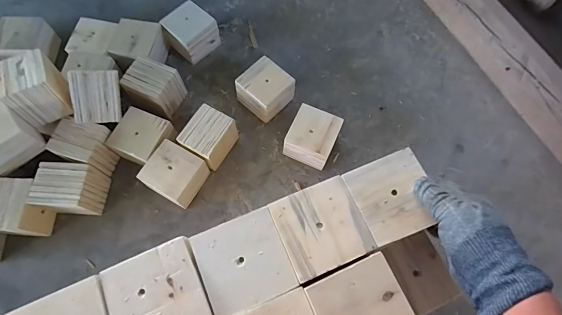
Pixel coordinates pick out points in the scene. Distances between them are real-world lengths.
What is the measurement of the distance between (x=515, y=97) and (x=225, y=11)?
0.72 meters

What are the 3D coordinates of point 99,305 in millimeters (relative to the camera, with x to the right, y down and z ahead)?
(-177, 145, 328)

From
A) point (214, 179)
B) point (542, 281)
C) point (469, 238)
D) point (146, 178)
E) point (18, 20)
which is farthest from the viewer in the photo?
point (18, 20)

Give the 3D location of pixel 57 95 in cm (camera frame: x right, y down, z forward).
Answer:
(-42.2, -11.8, 63.5)

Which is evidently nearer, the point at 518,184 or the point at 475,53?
the point at 518,184

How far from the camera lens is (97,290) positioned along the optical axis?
33.2 cm

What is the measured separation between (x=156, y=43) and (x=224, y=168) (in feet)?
1.08

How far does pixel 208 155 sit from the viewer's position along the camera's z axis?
63.1 centimetres

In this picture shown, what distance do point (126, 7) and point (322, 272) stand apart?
0.88 meters

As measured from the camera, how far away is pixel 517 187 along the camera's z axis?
70.2cm

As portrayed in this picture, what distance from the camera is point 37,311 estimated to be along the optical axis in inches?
12.57

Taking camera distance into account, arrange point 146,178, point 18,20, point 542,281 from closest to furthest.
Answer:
point 542,281, point 146,178, point 18,20

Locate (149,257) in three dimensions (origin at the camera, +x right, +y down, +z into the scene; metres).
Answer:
(-0.136, 0.103, 0.346)

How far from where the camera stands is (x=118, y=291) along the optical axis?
1.096 feet

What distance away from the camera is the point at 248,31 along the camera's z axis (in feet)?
2.81

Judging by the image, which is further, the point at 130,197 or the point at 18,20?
the point at 18,20

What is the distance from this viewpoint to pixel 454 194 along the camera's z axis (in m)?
0.35

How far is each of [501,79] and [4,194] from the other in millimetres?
1035

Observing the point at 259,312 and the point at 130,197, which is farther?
the point at 130,197

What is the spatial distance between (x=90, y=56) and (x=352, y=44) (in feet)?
2.00

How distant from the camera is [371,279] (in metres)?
0.34

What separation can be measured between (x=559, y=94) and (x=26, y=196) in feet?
3.44

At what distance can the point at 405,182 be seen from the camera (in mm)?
385
